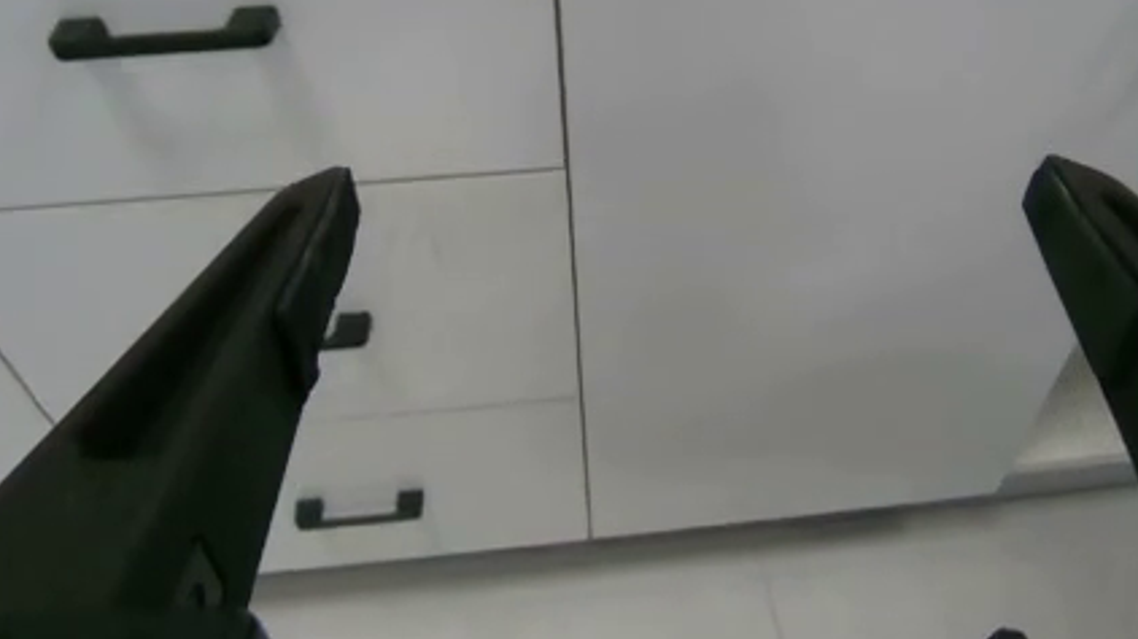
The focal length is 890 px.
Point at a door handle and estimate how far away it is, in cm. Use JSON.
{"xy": [311, 519], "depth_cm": 70.5}
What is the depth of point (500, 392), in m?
0.65
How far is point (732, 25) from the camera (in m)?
0.46
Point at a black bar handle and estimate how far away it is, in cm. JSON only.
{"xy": [79, 41], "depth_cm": 40.8}
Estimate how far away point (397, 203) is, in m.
0.52
